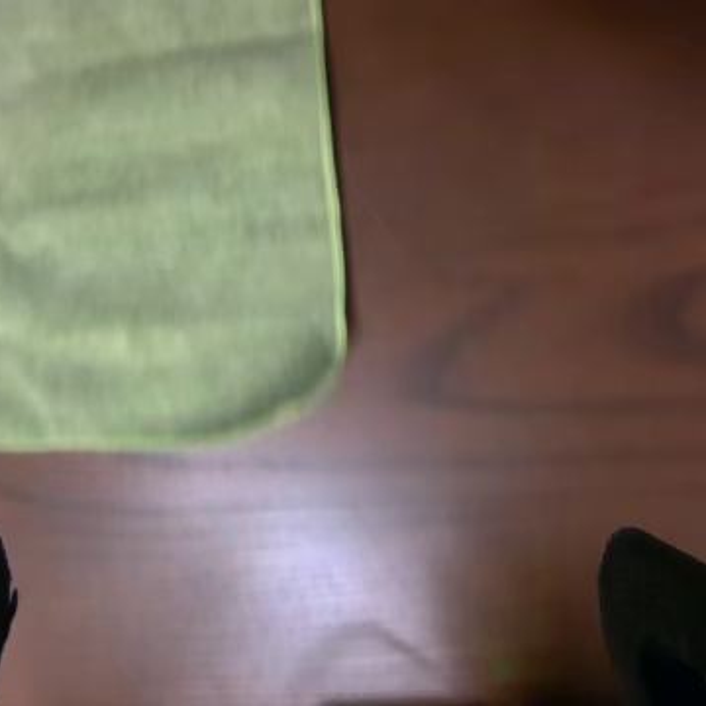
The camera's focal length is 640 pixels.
Getting the fingertips onto the cloth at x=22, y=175 requires moving 0.125 m left, 0.024 m up and 0.222 m forward.
